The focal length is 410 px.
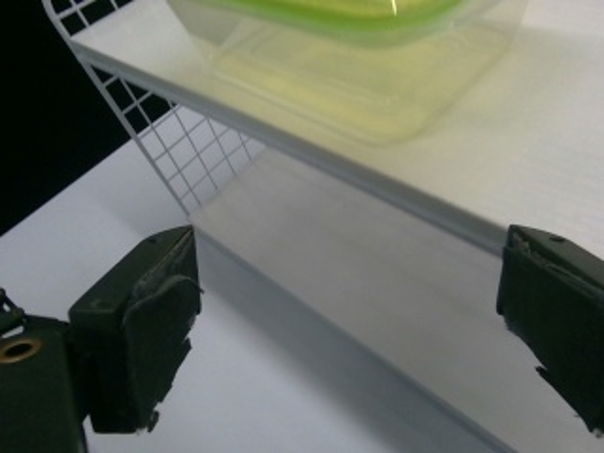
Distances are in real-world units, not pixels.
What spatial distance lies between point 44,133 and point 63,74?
127 millimetres

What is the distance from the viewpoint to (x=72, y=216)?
481 millimetres

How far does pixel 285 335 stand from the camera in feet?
1.072

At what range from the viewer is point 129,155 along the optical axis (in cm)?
53.1

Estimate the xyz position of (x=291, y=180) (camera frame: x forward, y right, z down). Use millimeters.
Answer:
(411, -10, -46)

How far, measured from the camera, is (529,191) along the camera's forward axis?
0.118 m

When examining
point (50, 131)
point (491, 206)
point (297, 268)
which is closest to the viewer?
point (491, 206)

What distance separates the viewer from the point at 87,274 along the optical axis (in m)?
0.421

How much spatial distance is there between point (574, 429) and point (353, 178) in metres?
0.211

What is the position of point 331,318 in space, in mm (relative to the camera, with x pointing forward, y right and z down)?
(310, 22, 69)

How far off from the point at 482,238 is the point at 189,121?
48.5 centimetres

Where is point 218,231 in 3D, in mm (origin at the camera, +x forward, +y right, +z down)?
(393, -80, 5)

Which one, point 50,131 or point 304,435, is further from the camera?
point 50,131

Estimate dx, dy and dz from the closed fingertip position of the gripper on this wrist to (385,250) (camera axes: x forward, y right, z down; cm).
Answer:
(22.3, 5.7, 1.1)

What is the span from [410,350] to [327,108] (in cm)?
18.8

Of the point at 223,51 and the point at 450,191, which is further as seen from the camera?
the point at 223,51

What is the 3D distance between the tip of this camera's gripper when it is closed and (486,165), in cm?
5.6

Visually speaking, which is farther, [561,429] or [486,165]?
[561,429]

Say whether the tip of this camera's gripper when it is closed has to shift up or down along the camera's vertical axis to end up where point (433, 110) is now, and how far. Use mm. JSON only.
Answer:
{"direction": "up", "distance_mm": 51}

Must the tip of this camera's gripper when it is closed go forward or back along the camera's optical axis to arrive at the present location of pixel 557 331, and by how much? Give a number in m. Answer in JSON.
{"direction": "back", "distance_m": 0.037}

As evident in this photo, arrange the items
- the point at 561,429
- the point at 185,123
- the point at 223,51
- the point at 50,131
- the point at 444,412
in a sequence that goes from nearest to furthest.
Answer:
1. the point at 223,51
2. the point at 561,429
3. the point at 444,412
4. the point at 185,123
5. the point at 50,131

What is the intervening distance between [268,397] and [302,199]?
0.586ft

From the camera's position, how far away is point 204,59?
0.701 ft

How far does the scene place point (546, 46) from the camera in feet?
0.516

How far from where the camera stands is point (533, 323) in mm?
81

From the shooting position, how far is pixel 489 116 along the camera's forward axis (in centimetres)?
14.1

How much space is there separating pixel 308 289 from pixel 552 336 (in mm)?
258
